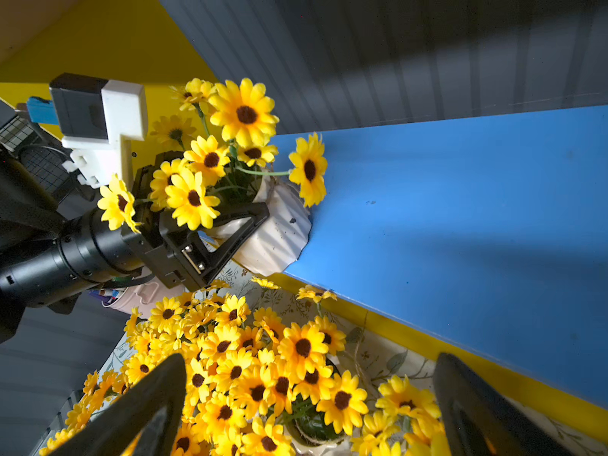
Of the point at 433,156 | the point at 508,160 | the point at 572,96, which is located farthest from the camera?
the point at 572,96

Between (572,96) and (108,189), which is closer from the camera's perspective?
(108,189)

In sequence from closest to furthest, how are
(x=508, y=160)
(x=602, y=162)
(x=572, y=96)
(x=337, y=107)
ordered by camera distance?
(x=602, y=162), (x=508, y=160), (x=572, y=96), (x=337, y=107)

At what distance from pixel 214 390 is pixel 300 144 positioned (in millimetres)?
214

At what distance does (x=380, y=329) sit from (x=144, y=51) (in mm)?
440

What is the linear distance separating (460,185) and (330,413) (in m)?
0.201

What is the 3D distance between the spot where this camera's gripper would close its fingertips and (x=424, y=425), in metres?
0.096

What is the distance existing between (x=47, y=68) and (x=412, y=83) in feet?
1.639

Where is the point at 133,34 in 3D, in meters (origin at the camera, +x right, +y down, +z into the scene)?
(-0.208, -0.221, 0.318)

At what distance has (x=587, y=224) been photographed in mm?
156

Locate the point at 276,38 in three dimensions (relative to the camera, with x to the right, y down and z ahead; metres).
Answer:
(-0.055, -0.353, 0.507)

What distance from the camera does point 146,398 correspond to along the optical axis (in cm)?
6.9

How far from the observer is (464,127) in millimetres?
243

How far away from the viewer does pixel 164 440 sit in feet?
0.251

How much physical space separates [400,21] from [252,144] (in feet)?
1.196

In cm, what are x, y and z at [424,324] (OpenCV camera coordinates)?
(8.5, 6.3, 17.7)

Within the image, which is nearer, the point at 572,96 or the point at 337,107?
the point at 572,96

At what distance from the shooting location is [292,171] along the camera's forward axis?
0.562 feet

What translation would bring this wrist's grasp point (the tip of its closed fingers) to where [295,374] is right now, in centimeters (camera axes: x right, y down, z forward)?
(-1.1, 5.4, 9.8)

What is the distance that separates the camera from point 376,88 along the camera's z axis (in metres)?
0.488

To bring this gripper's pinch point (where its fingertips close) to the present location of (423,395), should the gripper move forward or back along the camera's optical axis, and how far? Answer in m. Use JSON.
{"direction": "forward", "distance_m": 0.073}

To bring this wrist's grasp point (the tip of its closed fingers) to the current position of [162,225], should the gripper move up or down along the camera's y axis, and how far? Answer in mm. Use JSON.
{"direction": "up", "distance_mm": 51}

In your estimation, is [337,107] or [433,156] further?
[337,107]

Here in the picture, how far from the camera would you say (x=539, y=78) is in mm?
353

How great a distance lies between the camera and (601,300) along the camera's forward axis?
13.7cm

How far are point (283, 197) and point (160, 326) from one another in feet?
0.709

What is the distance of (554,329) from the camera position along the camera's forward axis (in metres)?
0.141
